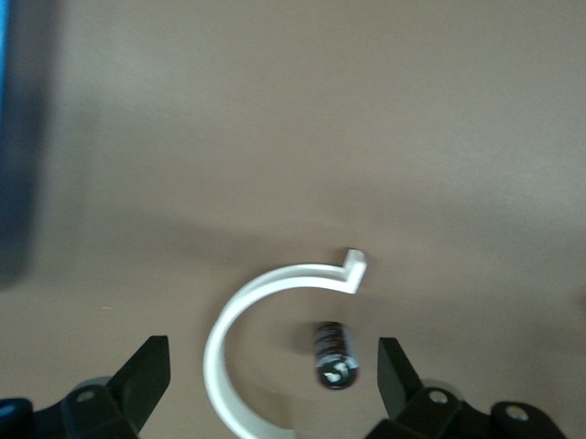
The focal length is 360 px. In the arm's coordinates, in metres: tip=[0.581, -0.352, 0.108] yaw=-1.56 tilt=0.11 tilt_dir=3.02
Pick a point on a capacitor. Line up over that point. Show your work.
Capacitor: at (336, 365)
Spot straight below the gripper: (283, 286)
Offset right in the image ~ 0.035 m
Offset up in the image ~ -0.048 m
Image right, in the arm's axes = (cos(yaw), sin(yaw)) = (cos(-1.56), sin(-1.56)) = (0.011, -1.000)
Image up, in the arm's axes = (-sin(yaw), cos(yaw)) = (1.000, 0.011)
Move = offset right * image right + offset up * image up = 0.035 * (0.011, -1.000) + (-0.048) * (1.000, 0.011) = (-0.048, -0.036) m
New position = tip + move = (0.581, -0.352) + (-0.048, -0.036) = (0.533, -0.388) m
Length of the move = sqrt((-0.048)**2 + (-0.036)**2) = 0.060 m
Lined up already (within 0.02 m)? 0.060 >= 0.02, so no
